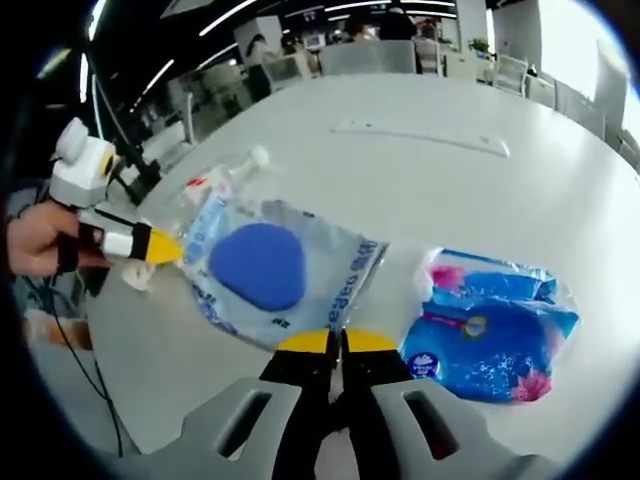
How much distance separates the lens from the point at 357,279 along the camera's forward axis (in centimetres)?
14.6

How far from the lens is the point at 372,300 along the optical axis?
0.144 m

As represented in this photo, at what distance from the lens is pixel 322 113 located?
0.399m

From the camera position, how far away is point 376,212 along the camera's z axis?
19.5 centimetres

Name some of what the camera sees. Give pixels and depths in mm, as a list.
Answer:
- pouch [265,271]: 165 mm

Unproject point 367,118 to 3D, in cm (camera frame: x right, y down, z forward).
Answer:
(6.8, -21.1, 33.8)

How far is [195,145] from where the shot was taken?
114.6 centimetres

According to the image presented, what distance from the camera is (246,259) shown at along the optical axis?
177 millimetres

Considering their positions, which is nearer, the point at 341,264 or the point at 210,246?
the point at 341,264

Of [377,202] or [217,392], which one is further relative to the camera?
[377,202]

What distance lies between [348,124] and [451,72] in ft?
8.949

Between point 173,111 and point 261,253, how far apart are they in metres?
4.842

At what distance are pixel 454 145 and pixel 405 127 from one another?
0.088m

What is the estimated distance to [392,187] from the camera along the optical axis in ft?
0.694

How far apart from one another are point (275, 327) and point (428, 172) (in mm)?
219

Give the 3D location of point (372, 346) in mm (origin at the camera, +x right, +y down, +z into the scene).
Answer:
(20, 52, 87)

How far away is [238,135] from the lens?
0.442 meters

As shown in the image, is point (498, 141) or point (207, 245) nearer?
point (207, 245)
